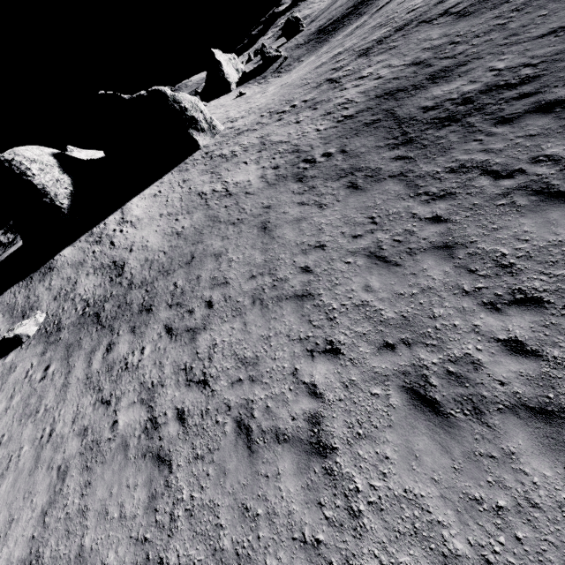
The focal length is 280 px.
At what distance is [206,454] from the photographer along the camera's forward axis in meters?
6.95

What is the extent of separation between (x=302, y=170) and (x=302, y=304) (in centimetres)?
859

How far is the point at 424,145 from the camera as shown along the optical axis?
10531 mm

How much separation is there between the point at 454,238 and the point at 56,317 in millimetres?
19473

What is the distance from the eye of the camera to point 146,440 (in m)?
8.09

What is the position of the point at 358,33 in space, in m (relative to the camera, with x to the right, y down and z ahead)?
(8.24, -26.91, 30.48)

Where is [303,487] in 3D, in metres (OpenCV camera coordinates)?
(0.40, 3.96, 5.46)

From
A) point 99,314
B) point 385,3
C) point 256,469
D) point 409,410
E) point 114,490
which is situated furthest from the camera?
point 385,3

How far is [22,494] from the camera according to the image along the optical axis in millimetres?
8773

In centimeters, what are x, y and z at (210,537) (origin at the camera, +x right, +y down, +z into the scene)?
(-145, 514, 570)

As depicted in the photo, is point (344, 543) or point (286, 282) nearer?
point (344, 543)

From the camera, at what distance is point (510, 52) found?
11281mm

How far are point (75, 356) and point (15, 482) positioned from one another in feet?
16.0

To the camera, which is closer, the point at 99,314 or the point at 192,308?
the point at 192,308

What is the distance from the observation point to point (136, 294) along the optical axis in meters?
14.2

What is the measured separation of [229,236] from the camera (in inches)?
539

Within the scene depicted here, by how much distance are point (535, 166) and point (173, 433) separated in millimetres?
12069

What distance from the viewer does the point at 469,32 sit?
47.1 ft

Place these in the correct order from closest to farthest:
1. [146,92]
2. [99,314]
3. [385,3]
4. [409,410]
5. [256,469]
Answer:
[409,410] < [256,469] < [99,314] < [146,92] < [385,3]

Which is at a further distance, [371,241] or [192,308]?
[192,308]

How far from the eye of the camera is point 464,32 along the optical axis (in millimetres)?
14625

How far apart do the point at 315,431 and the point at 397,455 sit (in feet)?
5.48

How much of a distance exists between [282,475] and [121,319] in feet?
35.8
